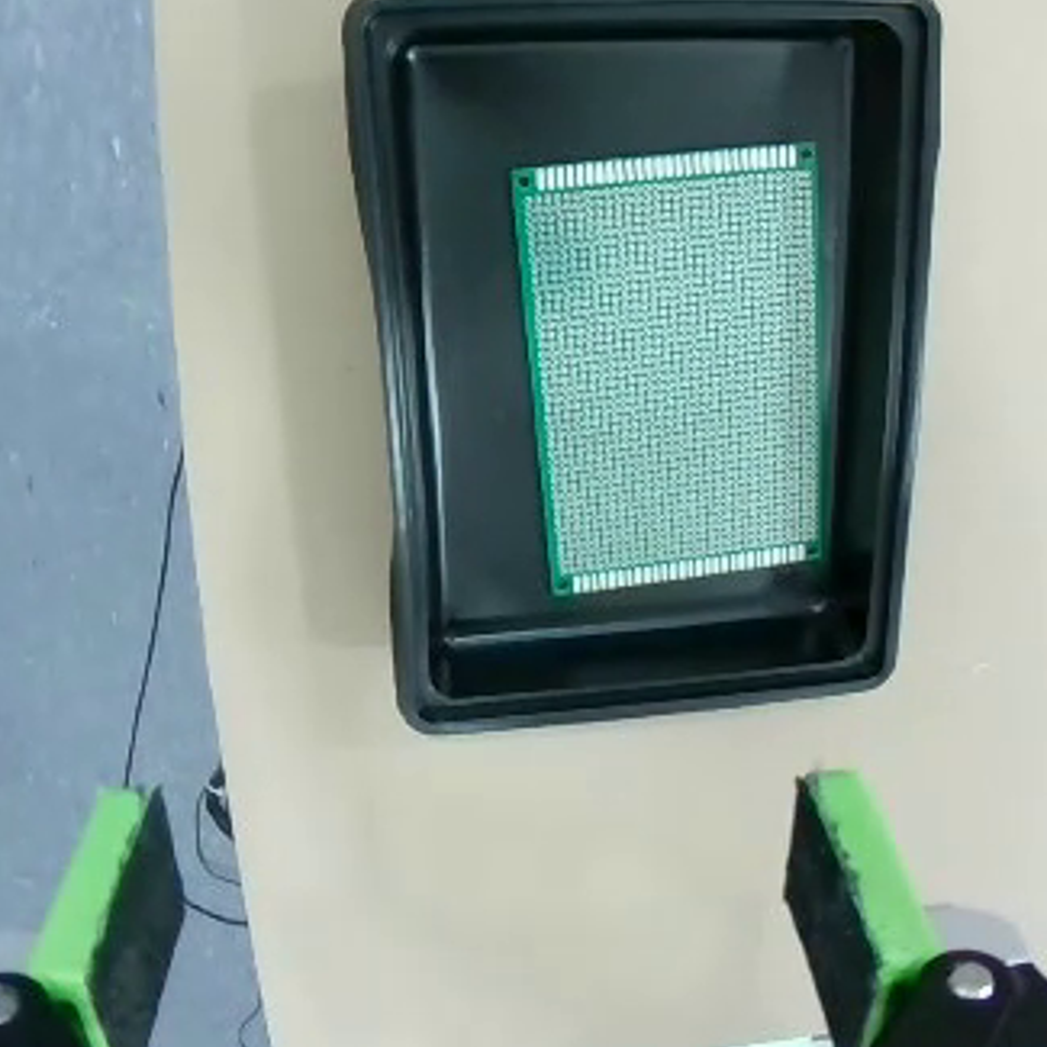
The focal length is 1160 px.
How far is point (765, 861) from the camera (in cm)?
37.0
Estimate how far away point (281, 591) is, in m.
0.32
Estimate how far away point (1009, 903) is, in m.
0.39
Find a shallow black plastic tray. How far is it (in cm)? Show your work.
Location: (478, 78)
Edge pixels: (383, 360), (920, 333)
Apparent span = √((920 − 383)² + (360 − 333)²) = 538 px
Real span ≈ 13.2 cm
Depth = focal length × real span / apparent span = 1160 × 13.2 / 538 = 28.5 cm
